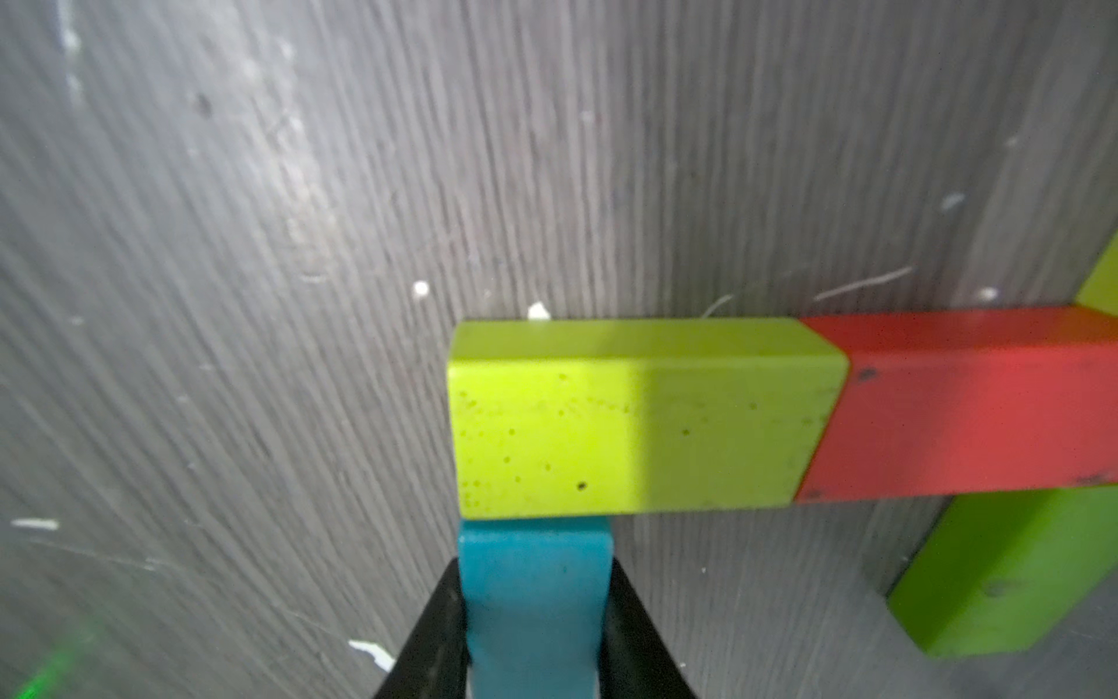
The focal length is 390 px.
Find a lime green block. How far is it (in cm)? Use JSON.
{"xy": [607, 416], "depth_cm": 5.8}
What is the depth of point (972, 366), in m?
0.059
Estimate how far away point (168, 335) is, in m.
0.065
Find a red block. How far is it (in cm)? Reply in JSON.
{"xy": [980, 396], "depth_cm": 6.2}
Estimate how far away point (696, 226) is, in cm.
6.2
